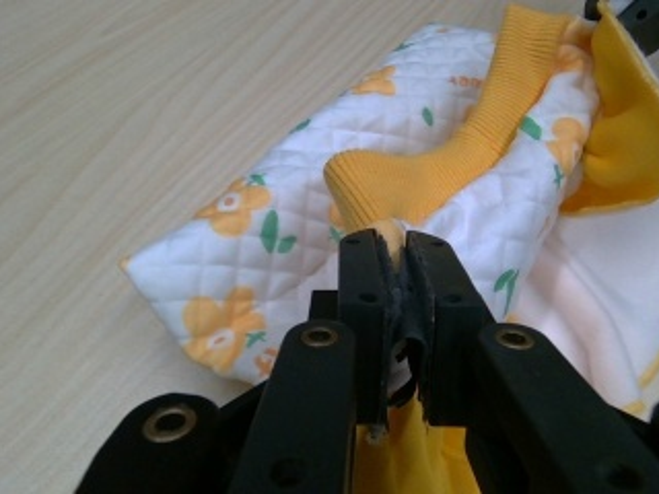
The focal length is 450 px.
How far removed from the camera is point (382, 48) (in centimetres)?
25.5

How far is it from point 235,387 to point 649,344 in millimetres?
158

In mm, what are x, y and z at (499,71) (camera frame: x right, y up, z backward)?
(57, 59, -146)

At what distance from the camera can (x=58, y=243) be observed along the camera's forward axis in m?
0.190

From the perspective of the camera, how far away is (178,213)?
7.79 inches

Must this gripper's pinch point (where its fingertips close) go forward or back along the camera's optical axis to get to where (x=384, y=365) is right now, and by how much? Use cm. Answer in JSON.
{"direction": "back", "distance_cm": 3.6}

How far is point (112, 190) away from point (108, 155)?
22 millimetres

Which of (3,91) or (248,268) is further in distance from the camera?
(3,91)

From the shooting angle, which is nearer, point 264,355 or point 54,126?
point 264,355

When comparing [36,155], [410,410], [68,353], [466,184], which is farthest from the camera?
[36,155]

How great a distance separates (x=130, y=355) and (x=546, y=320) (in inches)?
6.26

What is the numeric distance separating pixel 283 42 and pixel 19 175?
0.492 ft

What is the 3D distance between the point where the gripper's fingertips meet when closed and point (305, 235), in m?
0.049

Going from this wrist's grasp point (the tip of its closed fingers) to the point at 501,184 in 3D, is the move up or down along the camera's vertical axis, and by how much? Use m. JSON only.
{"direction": "up", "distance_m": 0.024}

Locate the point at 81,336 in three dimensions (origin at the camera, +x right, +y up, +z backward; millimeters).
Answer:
(-92, -33, -170)

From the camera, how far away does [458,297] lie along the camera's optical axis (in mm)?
76

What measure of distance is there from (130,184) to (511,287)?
17.0 cm

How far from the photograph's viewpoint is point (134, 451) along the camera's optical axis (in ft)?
0.176

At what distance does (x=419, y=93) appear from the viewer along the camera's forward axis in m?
0.193

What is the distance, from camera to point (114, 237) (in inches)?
7.56

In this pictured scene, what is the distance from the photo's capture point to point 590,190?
0.155m

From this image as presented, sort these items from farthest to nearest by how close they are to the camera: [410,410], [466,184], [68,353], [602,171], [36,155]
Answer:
[36,155]
[68,353]
[602,171]
[466,184]
[410,410]

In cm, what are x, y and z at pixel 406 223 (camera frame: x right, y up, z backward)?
(1.8, 0.6, -10.5)

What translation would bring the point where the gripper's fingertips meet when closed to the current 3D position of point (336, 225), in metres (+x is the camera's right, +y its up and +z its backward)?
(-0.013, 0.015, -0.049)

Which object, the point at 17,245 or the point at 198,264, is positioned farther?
the point at 17,245

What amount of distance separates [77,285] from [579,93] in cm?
19.3

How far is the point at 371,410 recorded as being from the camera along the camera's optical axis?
78 mm
